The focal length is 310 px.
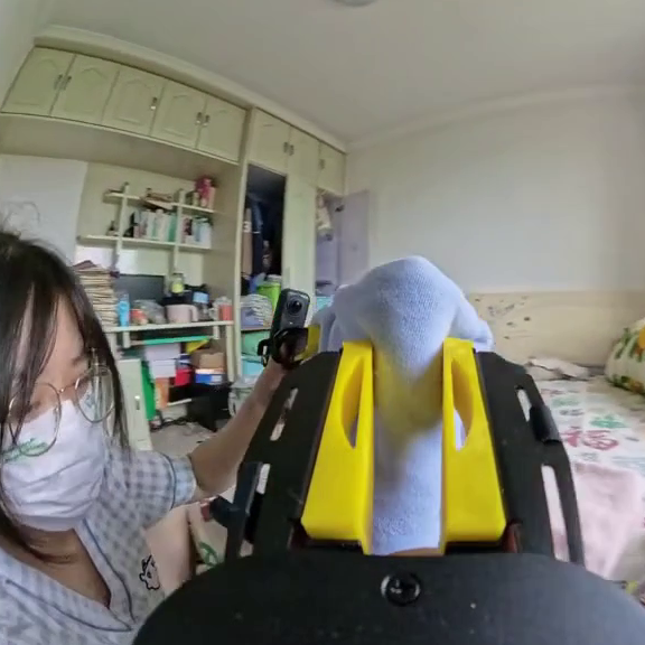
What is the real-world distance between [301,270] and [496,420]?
9.613 feet

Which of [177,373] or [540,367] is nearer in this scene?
[540,367]

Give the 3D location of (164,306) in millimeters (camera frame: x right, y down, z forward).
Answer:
(-1236, -134, 2334)

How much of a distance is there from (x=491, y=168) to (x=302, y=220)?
175.9 cm

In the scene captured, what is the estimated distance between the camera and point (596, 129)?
1.472 metres

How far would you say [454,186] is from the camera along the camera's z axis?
240.4cm

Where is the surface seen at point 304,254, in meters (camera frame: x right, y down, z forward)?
(-0.188, -0.636, 2.964)

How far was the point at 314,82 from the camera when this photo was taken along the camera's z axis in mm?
2309

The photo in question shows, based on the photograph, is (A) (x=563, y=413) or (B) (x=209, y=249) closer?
(A) (x=563, y=413)

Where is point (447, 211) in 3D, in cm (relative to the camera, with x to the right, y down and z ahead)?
(103.3, -98.4, 245.7)

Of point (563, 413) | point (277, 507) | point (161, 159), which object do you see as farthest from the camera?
point (161, 159)

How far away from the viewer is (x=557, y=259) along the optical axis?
177.5 cm

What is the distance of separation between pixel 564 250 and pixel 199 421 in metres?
3.128

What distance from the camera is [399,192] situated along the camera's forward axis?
2.817m

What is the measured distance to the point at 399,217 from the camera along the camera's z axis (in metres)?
2.814

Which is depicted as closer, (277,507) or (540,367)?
(277,507)

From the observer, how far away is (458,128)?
2362mm

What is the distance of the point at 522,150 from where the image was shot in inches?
76.52

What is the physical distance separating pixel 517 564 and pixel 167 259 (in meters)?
2.979

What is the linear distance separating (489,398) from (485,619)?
0.059m

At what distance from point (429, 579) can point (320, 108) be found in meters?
3.381

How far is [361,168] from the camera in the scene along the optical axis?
3.154 meters

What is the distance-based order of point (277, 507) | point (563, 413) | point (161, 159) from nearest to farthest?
point (277, 507), point (563, 413), point (161, 159)
